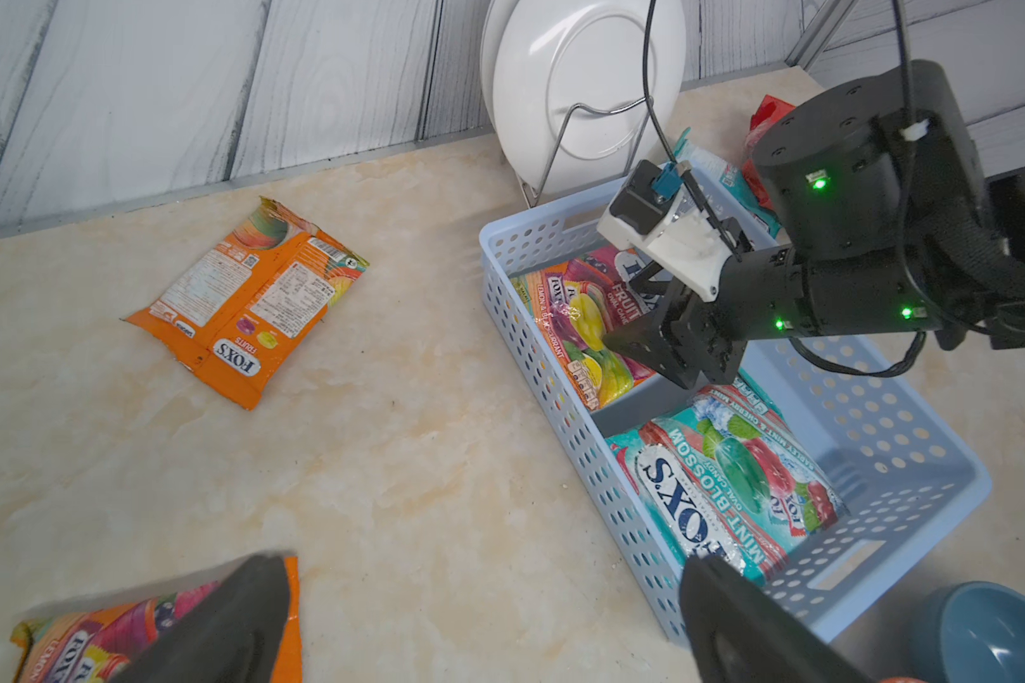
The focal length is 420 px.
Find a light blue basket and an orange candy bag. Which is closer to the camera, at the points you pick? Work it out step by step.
Light blue basket: at (910, 481), depth ≈ 33.5 cm
Orange candy bag: at (248, 301), depth ≈ 37.1 cm
Comparison: 33.5 < 37.1
Closer: light blue basket
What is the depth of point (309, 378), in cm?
36.4
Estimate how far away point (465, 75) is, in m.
0.489
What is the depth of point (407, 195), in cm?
46.9
